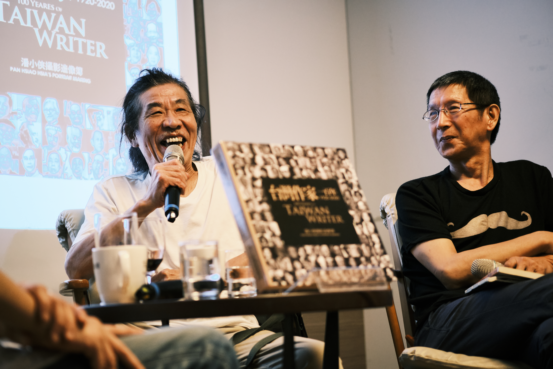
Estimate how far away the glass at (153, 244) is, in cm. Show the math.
Edges: (150, 217), (150, 271)
Physical size ≈ 10.9 cm
Size in the image = 271 − 217 = 54 px
Focal length ≈ 1150 px
Depth = focal length × physical size ÷ size in the image = 1150 × 10.9 ÷ 54 = 232.1 cm
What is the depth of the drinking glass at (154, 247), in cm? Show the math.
Edges: (151, 217), (151, 271)
Physical size ≈ 10.9 cm
Size in the image = 271 − 217 = 54 px
Depth = focal length × physical size ÷ size in the image = 1150 × 10.9 ÷ 54 = 232.1 cm
